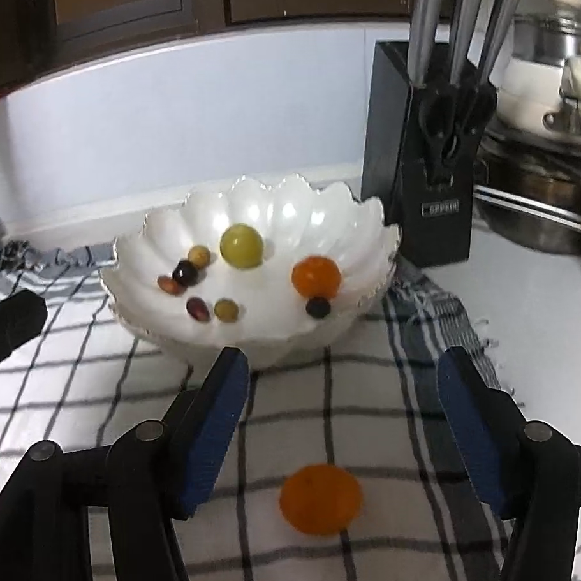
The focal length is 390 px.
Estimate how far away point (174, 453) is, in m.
0.070
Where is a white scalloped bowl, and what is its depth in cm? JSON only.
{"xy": [274, 198], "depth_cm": 46.7}
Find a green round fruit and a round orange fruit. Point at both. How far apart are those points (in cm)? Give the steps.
Green round fruit: pixel (242, 246), depth ~ 40.1 cm
Round orange fruit: pixel (320, 501), depth ~ 18.0 cm
Gap across the image ~ 16.6 cm
Depth gap = 40.1 - 18.0 = 22.1 cm
Straight-line distance = sqrt(gap across the image**2 + depth gap**2) = sqrt(16.6**2 + 22.1**2) = 27.6 cm
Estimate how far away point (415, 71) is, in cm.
30.2
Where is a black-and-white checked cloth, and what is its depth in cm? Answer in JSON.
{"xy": [376, 574], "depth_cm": 16.5}
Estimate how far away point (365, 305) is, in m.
0.287
